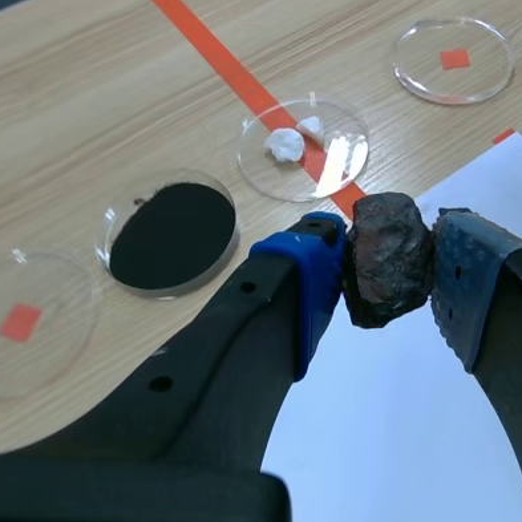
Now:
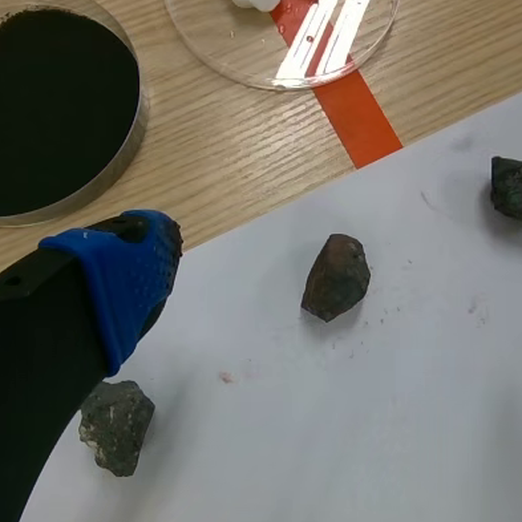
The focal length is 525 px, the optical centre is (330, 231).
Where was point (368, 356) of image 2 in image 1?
[389, 333]
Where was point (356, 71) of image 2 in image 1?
[352, 182]
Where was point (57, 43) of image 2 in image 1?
[185, 198]
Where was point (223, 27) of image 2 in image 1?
[273, 174]
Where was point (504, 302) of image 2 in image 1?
hidden
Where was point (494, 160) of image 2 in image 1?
[438, 210]
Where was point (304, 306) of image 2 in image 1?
[346, 309]
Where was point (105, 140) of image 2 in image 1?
[220, 242]
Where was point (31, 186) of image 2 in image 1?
[183, 273]
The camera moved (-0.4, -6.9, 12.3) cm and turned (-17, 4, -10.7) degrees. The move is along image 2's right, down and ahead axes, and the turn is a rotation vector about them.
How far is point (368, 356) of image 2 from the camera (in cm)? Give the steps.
In image 1: (389, 333)
Lens distortion: small
Corrected for the turn = (389, 333) rotated by (17, -4, 10.7) degrees = (346, 182)
Shift in y = 182 - 356 = -174 px
Pixels from centre = 182 - 231 = -49 px
Depth = (focal length × move down - pixels from centre × move ahead) / shift = (525 × (-6.9) - (-49) × 12.3) / (-174) = (-3622.5 - (-602.7)) / (-174) = -3019.8 / (-174) = 17.4 cm
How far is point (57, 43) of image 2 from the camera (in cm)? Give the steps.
In image 1: (185, 198)
Lens distortion: small
Corrected for the turn = (185, 198) rotated by (17, -4, 10.7) degrees = (157, -2)
Shift in x = 157 - 57 = 100 px
Pixels from centre = 157 - 330 = -173 px
Depth = (focal length × move right - pixels from centre × move ahead) / shift = (525 × (-0.4) - (-173) × 12.3) / 100 = (-210 - (-2127.9)) / 100 = 1917.9 / 100 = 19.2 cm
